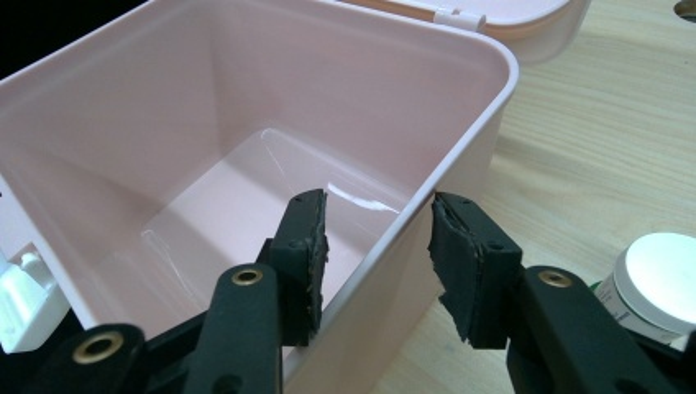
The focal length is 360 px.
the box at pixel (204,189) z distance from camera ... 28.5 cm.
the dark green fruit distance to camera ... Not in view.
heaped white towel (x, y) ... Not visible.
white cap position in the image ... (662,284)
